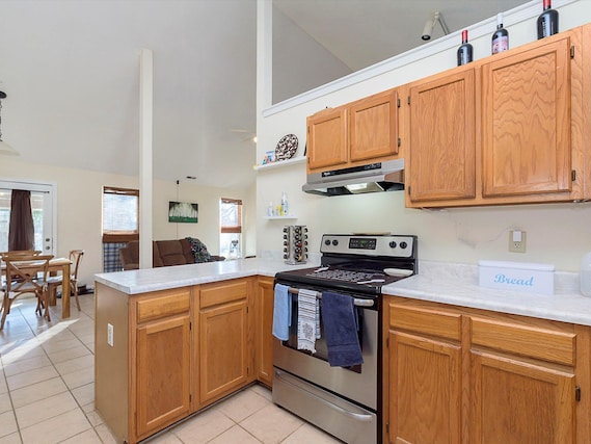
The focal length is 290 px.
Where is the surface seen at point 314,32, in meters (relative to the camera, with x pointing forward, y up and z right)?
(4.14, 2.67, 0.25)

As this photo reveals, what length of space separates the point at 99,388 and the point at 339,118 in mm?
2467

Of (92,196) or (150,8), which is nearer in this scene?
(150,8)

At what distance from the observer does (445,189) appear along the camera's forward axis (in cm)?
174

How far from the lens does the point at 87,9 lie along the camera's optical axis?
10.4 feet

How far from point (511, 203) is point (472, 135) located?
41cm

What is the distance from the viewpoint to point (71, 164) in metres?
5.10

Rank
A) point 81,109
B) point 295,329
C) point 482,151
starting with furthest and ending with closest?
point 81,109 > point 295,329 > point 482,151

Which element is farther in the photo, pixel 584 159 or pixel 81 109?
pixel 81 109

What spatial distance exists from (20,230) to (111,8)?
3.83 meters

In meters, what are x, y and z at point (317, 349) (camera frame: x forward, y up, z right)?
(1.80, -0.78, 0.13)

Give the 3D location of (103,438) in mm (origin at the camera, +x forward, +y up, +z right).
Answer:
(1667, -1274, -1137)

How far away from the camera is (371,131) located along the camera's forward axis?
201cm

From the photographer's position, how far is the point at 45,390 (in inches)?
84.3

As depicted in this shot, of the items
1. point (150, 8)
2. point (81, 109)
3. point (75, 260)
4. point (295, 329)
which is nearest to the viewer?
point (295, 329)

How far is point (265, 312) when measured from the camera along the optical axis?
84.9 inches

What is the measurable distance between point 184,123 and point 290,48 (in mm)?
2313

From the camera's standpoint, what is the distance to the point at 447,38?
2.02 metres

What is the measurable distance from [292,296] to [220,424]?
919mm

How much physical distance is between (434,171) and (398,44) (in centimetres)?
301

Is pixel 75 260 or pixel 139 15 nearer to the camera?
pixel 139 15

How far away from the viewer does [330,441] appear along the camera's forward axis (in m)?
1.74

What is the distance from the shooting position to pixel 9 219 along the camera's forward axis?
180 inches
